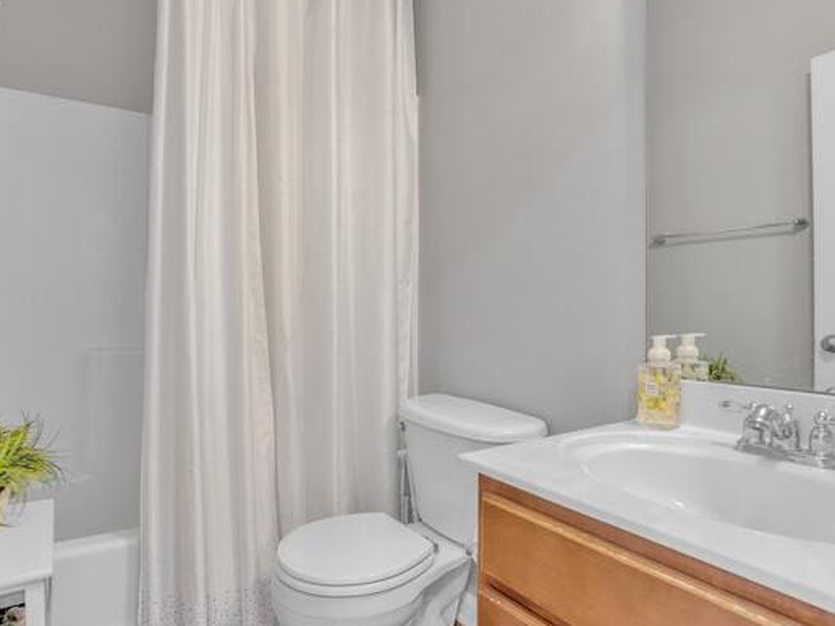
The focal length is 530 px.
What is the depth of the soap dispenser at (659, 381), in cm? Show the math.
Opposite edges: (661, 335), (658, 428)
Actual size ~ 19.8 cm
Size in pixels = sqrt((661 - 658)**2 + (428 - 335)**2) = 93 px
Distance = focal length * actual size / size in pixels = 530 * 19.8 / 93 = 112.8 cm
